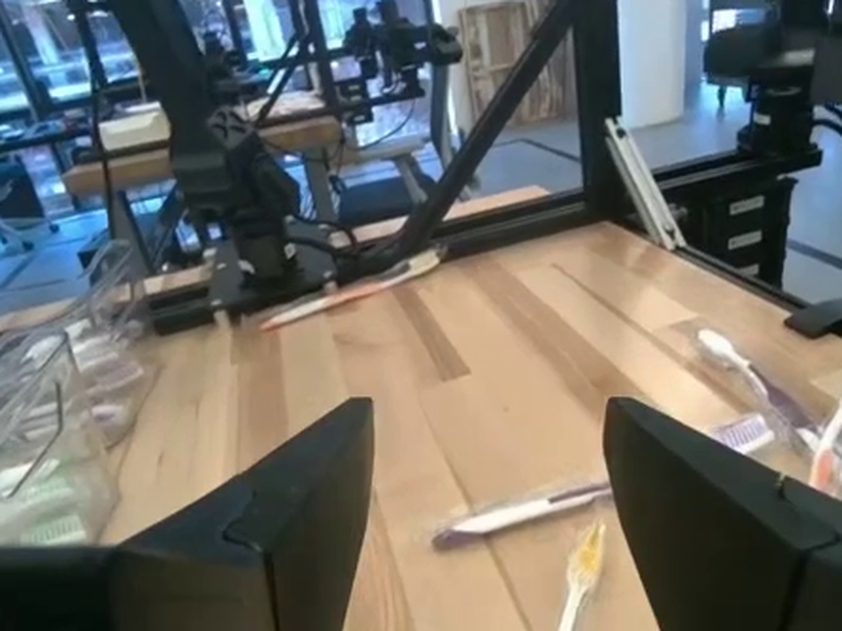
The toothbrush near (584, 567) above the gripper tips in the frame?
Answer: no
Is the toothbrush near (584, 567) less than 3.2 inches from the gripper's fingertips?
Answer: no
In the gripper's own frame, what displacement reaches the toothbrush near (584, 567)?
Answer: right 2.1 inches; down 5.8 inches; forward 4.9 inches
